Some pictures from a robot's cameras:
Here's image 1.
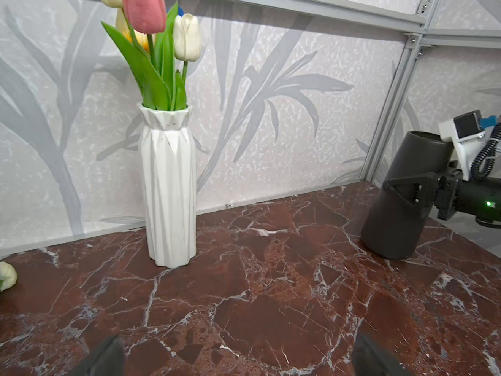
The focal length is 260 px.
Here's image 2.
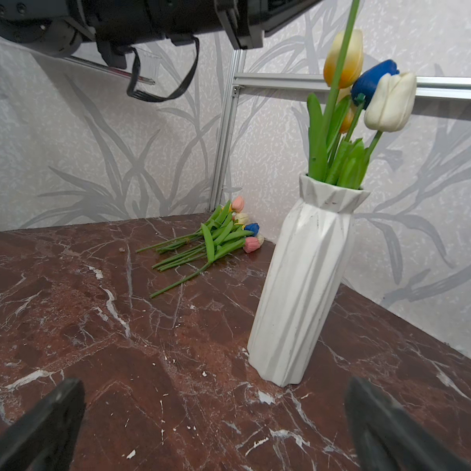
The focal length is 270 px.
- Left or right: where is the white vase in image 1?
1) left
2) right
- 1
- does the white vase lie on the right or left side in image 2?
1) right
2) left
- 1
